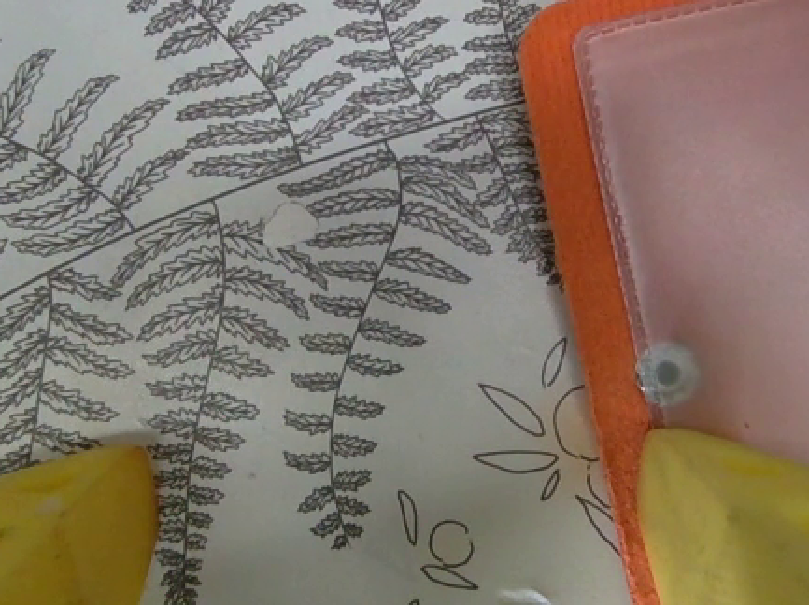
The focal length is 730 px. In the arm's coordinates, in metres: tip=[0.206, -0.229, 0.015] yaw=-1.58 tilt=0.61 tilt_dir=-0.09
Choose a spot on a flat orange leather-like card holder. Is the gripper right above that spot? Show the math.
Flat orange leather-like card holder: pixel (787, 150)
Going straight down, the gripper lands at: (394, 468)
Gap right in the picture: about 0.054 m
Gap up in the picture: about 0.042 m
Picture right, in the arm's axes = (cos(yaw), sin(yaw)) = (cos(-1.58), sin(-1.58)) = (-0.009, -1.000)
Picture up, in the arm's axes = (-sin(yaw), cos(yaw)) = (1.000, -0.009)
Move = gap right * picture right + gap up * picture up = 0.054 * (-0.009, -1.000) + 0.042 * (1.000, -0.009) = (0.042, -0.054) m
Goal = tip + move = (0.206, -0.229) + (0.042, -0.054) = (0.248, -0.283) m
Distance to move = sqrt(0.042^2 + (-0.054)^2) = 0.068 m
Lined up (within 0.02 m)? 0.068 >= 0.02, so no
